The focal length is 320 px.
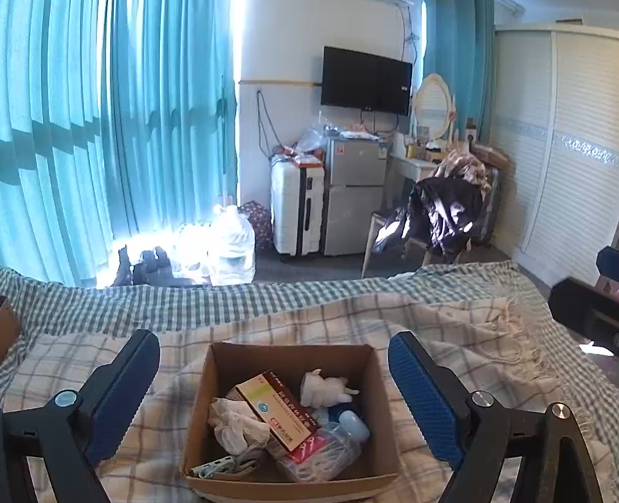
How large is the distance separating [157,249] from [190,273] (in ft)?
1.08

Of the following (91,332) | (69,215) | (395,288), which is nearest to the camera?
(91,332)

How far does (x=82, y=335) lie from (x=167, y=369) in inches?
7.30

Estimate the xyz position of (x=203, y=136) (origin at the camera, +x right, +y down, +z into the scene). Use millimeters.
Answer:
(-732, -816, 2032)

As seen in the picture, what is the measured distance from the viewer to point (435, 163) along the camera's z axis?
213.3 cm

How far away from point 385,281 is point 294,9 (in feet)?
6.58

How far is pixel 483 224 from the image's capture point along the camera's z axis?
2.44 metres

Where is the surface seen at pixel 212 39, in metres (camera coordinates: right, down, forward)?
(-0.622, -1.462, 1.729)

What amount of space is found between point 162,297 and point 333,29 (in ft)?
6.96

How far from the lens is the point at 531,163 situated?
208.5 centimetres

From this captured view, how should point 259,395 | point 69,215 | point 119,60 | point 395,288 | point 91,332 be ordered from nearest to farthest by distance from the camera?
1. point 259,395
2. point 91,332
3. point 395,288
4. point 69,215
5. point 119,60

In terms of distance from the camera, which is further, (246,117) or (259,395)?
(246,117)

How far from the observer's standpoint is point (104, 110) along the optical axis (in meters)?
1.60

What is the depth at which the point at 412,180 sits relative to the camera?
2140 millimetres

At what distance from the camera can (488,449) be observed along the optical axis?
2.25 inches

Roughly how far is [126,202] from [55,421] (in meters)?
2.32

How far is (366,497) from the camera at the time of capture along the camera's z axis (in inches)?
11.92

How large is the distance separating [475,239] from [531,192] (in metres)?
0.67

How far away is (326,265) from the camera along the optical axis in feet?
6.83

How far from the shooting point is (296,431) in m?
0.34

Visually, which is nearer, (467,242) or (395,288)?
(395,288)

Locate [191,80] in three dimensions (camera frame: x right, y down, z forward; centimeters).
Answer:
(-77.5, -118.0, 182.0)

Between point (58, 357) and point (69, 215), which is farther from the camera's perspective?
point (69, 215)
